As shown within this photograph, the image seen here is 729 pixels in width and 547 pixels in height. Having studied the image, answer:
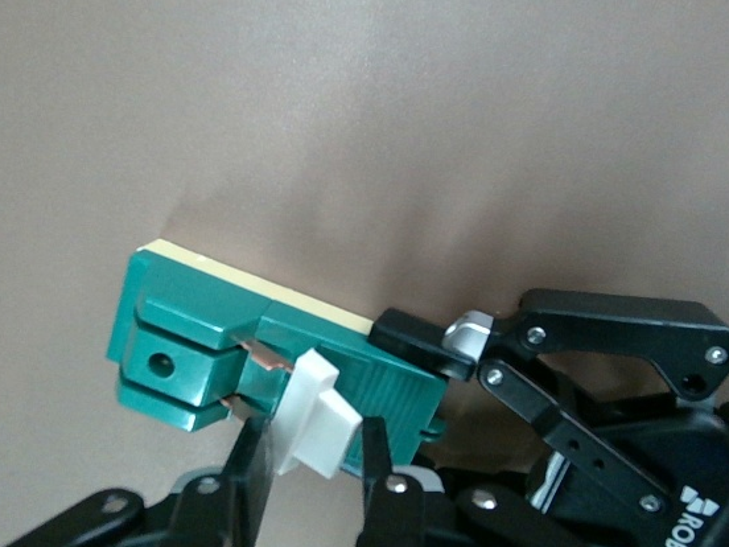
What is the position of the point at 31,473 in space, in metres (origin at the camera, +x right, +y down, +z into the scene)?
(-0.152, 0.091, 0.227)

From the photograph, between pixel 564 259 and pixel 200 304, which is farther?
pixel 564 259

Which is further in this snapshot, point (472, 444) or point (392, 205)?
point (472, 444)

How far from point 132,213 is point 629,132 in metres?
0.179

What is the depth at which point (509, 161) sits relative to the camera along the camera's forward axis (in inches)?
6.92

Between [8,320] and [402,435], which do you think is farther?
[8,320]

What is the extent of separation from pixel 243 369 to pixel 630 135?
0.151 meters

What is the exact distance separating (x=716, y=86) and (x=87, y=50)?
0.697 feet

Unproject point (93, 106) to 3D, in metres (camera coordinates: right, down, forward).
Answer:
(-0.099, -0.061, 0.181)

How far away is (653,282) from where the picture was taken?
0.600ft

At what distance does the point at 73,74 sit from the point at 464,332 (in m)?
0.165

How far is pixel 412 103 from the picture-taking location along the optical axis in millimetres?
173

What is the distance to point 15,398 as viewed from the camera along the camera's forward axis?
0.217 m

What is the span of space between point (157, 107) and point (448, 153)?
0.105 m

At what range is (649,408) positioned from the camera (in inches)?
6.45

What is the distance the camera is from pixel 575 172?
17.5 cm

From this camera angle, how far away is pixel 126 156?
0.608 feet

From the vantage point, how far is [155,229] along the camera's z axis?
192mm

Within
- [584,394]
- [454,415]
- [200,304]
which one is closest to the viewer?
[200,304]

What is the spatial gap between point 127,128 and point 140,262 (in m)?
0.051

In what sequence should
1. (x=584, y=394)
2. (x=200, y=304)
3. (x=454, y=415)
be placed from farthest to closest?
(x=454, y=415) → (x=584, y=394) → (x=200, y=304)

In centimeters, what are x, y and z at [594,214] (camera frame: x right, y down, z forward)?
(8.0, -2.0, 17.8)

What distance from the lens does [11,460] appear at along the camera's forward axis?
0.226 m
